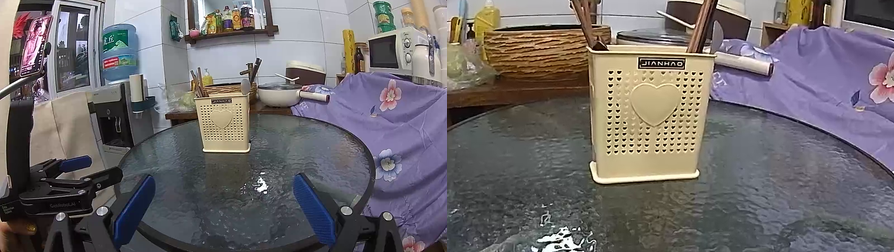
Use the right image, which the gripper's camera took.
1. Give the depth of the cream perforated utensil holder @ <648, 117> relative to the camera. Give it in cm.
Roughly 40.6 centimetres.
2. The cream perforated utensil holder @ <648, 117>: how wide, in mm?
Roughly 135 millimetres.
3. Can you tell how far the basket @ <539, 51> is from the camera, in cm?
Roughly 88.3 centimetres.
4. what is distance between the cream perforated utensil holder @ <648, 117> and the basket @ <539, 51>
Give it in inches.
Roughly 23.3 inches.
